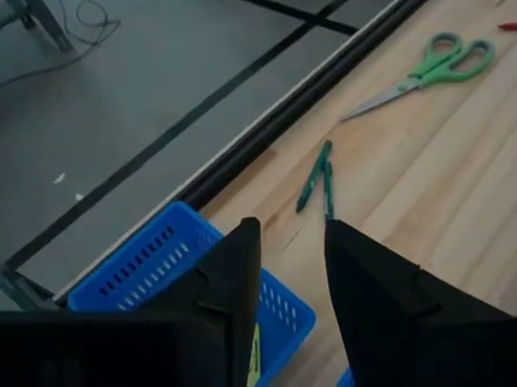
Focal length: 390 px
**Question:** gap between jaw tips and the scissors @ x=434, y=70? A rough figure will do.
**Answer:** roughly 0.39 m

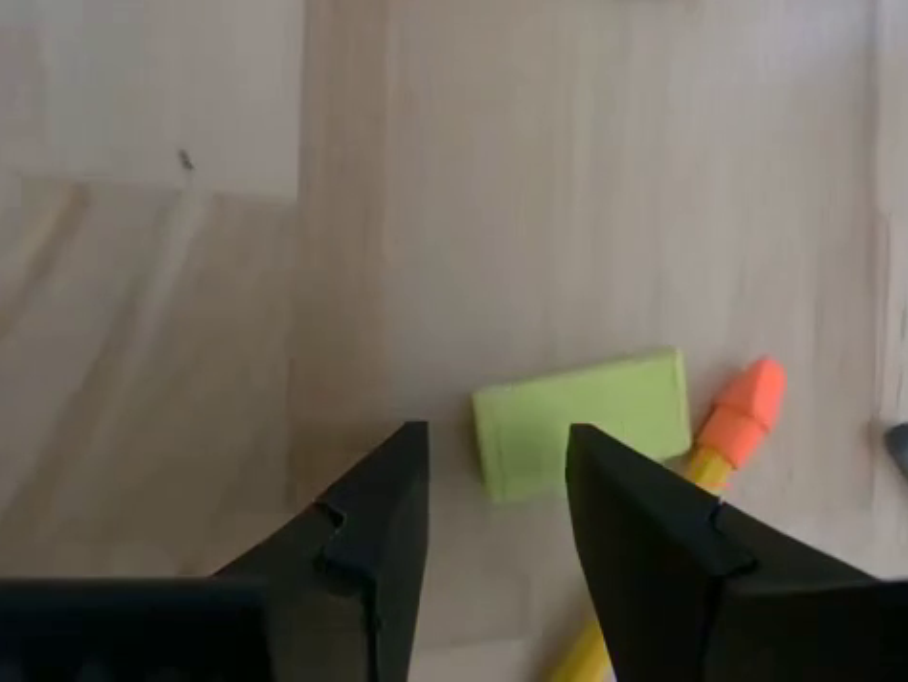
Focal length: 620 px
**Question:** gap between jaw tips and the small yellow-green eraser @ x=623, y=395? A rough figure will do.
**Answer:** roughly 0.03 m

